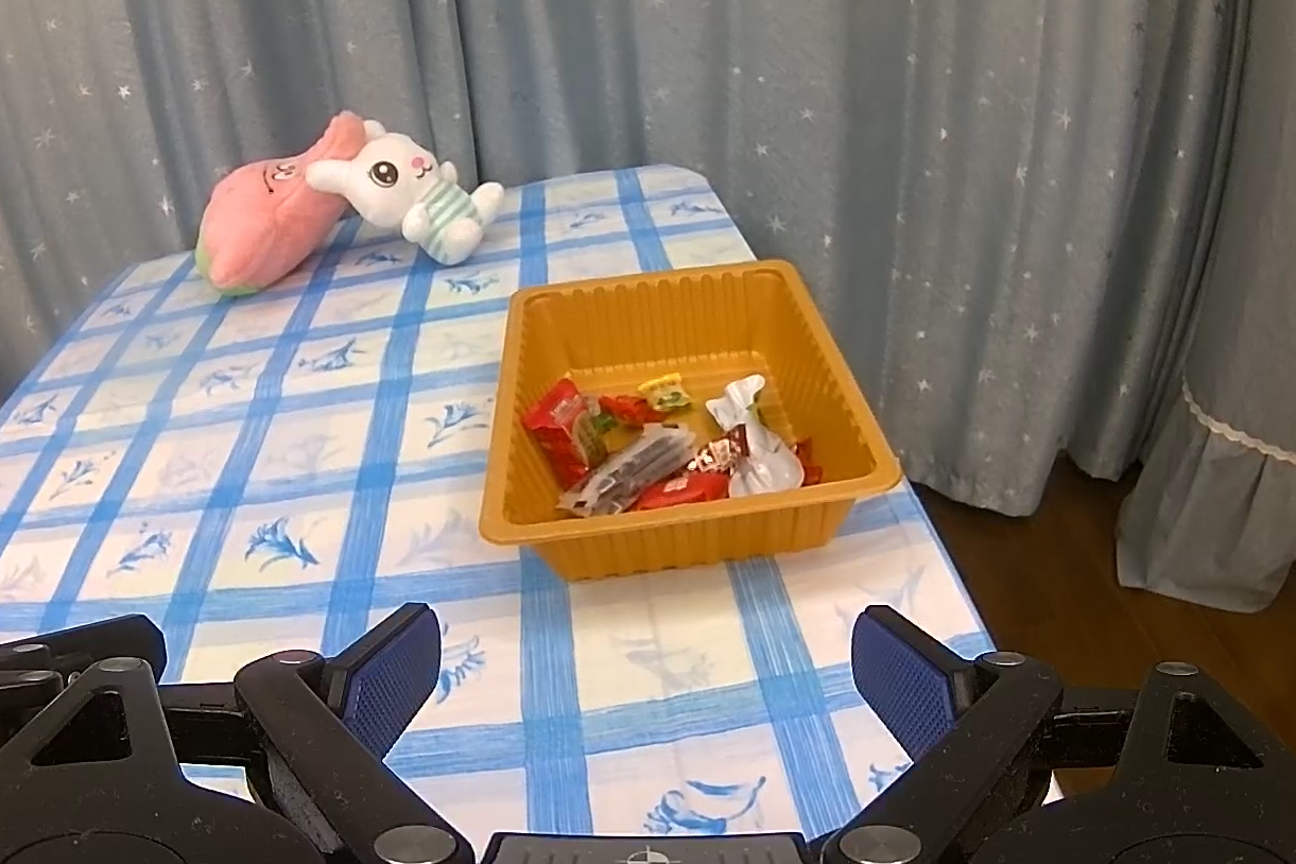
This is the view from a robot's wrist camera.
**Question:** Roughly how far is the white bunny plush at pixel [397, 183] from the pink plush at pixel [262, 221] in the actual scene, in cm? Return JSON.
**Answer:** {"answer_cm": 15.2}

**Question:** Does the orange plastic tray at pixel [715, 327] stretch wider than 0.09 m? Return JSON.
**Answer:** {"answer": true}

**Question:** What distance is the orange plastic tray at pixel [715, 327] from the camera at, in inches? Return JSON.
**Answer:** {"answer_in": 23.7}

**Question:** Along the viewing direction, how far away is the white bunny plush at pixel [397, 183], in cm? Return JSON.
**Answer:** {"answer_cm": 72.4}

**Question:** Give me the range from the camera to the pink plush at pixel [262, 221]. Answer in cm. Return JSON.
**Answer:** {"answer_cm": 73.0}

